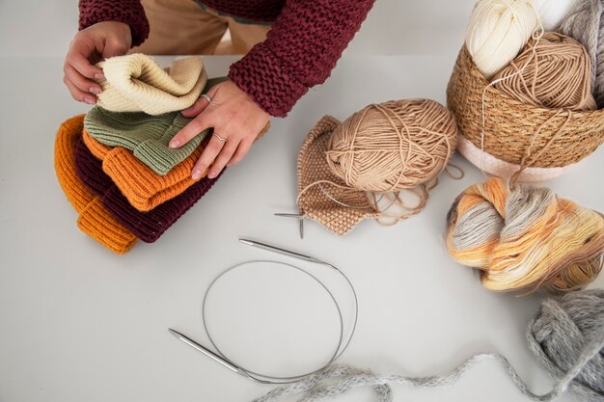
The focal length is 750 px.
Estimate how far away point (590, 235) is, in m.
1.055
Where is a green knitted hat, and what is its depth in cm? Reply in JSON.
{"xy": [145, 134], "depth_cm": 107.6}
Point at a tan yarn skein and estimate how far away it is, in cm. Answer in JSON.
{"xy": [393, 145], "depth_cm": 113.8}
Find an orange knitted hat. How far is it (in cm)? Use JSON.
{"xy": [143, 174], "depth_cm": 104.3}
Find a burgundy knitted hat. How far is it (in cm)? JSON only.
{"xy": [123, 207], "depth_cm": 108.1}
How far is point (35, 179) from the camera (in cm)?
118.3
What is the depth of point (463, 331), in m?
1.079
